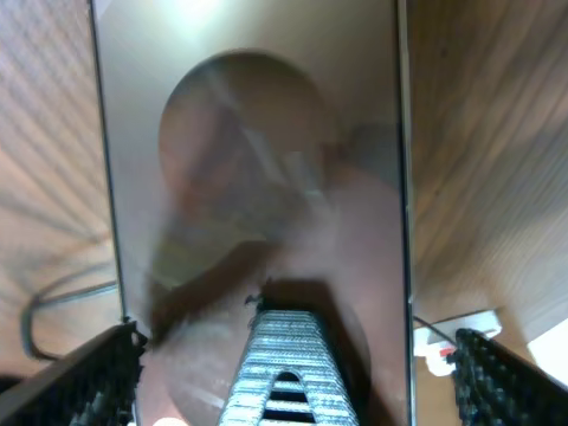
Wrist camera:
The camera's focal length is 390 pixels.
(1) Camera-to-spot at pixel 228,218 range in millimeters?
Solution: The spot at pixel 228,218 sits about 97 millimetres away.
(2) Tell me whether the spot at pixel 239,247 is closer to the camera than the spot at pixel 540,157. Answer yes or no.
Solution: Yes.
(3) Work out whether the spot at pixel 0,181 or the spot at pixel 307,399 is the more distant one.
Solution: The spot at pixel 0,181 is more distant.
